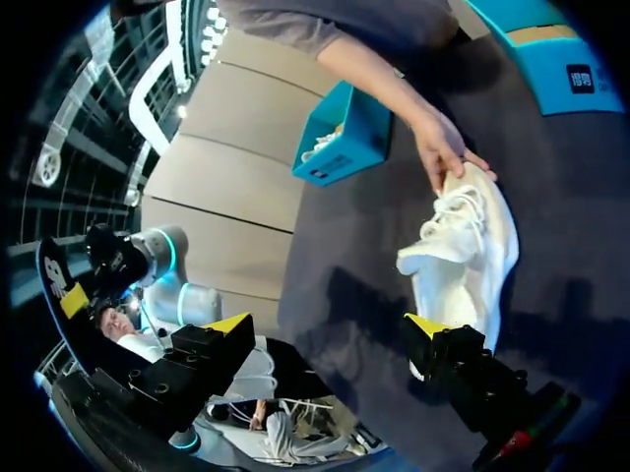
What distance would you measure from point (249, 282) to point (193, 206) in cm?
86.4

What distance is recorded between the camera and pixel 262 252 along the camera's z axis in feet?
5.673

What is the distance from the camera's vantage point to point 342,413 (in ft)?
4.576

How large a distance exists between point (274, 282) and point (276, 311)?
36.0 cm

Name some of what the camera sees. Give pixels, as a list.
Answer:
- shoe (466,246)

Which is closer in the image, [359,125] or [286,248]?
[359,125]

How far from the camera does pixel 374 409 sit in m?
0.330

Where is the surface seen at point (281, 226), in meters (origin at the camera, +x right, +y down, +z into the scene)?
(-0.404, -0.131, 1.733)

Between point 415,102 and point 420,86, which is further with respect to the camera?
point 420,86

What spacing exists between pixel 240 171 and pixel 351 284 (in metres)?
1.582

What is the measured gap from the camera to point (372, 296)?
44.2cm

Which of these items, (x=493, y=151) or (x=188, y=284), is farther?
(x=188, y=284)

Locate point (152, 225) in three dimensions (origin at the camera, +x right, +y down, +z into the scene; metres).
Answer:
(-1.464, -0.136, 1.255)

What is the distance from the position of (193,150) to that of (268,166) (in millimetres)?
746

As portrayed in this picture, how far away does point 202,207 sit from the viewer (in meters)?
1.400

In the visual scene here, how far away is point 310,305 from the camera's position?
2.259 ft

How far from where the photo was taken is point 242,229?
1592mm

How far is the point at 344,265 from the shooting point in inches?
22.31
